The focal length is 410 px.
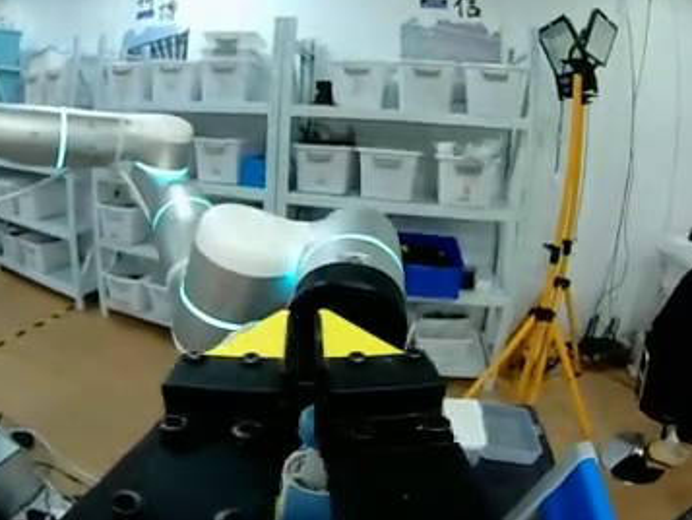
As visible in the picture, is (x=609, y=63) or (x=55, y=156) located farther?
(x=609, y=63)

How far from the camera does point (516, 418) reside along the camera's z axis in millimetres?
680

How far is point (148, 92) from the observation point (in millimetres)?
1945

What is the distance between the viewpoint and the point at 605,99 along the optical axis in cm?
195.0

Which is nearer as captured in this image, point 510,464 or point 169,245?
point 169,245

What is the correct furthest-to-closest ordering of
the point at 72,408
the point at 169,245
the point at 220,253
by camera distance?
the point at 72,408 → the point at 169,245 → the point at 220,253

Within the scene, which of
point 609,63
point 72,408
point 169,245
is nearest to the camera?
point 169,245

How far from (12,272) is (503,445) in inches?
139.34

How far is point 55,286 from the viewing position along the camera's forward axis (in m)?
2.384

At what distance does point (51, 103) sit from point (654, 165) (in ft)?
12.742

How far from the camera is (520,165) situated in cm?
203.3

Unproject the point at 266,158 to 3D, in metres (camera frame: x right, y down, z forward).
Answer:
(-0.390, -0.496, 1.938)

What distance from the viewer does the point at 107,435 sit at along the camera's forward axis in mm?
1418

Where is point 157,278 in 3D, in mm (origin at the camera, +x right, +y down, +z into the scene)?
(-1097, 147, 2248)

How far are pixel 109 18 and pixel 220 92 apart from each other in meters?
1.492

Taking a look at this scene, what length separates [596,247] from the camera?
2210 millimetres

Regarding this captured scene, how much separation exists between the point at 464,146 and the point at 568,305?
3.377ft

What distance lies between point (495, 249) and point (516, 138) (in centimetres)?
66.5

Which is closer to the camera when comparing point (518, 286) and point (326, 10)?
point (326, 10)

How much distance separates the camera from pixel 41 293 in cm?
237.8

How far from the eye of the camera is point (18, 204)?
229.8 centimetres

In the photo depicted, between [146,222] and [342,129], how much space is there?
1.272 metres

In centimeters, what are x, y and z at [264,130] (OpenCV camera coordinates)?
(-48.0, -75.5, 229.4)
